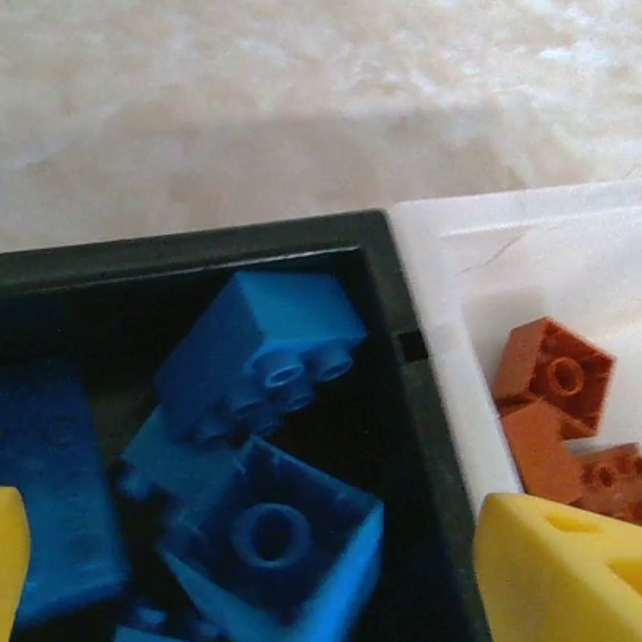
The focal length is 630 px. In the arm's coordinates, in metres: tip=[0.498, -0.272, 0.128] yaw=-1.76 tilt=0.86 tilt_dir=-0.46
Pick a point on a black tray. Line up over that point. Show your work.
Black tray: at (113, 251)
Where the gripper would land: (169, 525)
Gap right in the picture: about -0.023 m
Gap up in the picture: about 0.054 m
Picture right, in the arm's axes = (cos(yaw), sin(yaw)) = (cos(-1.76), sin(-1.76)) = (-0.188, -0.982)
Picture up, in the arm's axes = (-sin(yaw), cos(yaw)) = (0.982, -0.188)
Move = gap right * picture right + gap up * picture up = -0.023 * (-0.188, -0.982) + 0.054 * (0.982, -0.188) = (0.057, 0.012) m
Goal = tip + move = (0.498, -0.272) + (0.057, 0.012) = (0.555, -0.260) m
Distance to move = sqrt(0.057^2 + 0.012^2) = 0.058 m
Lined up before moving (within 0.02 m)? 0.058 >= 0.02, so no
